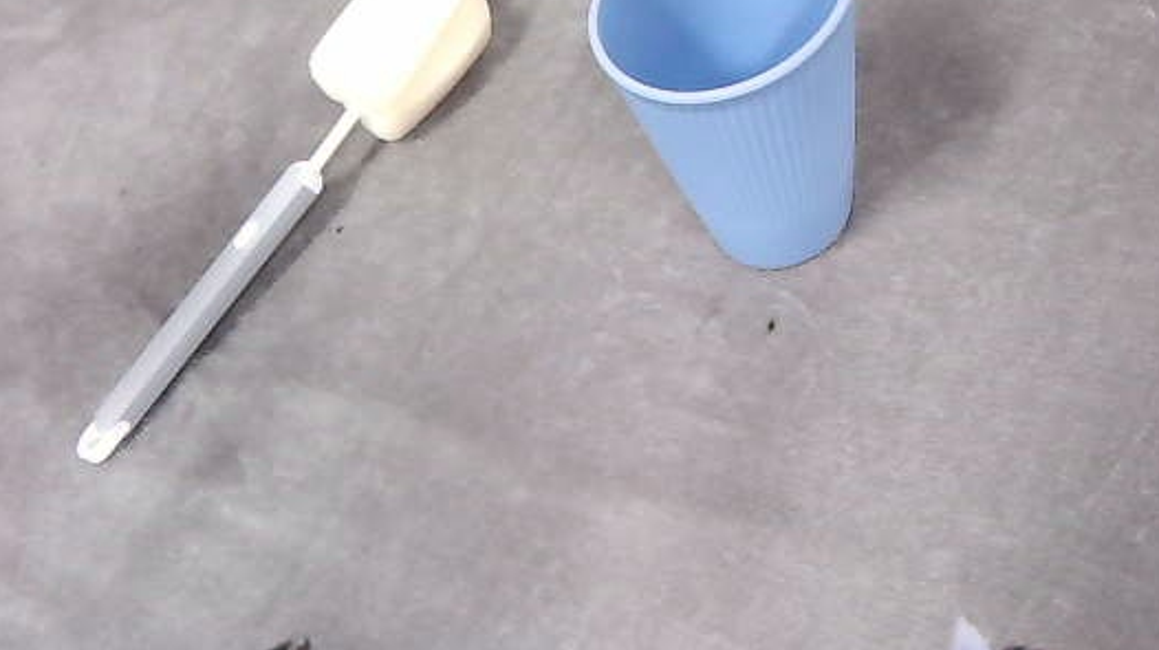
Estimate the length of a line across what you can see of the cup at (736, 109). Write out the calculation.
Real size ≈ 7.5 cm
Endpoints: (631, 109), (856, 109)
Size in pixels = 856 - 631 = 225 px
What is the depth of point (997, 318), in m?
0.35
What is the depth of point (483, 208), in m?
0.44
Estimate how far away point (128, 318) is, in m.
0.48
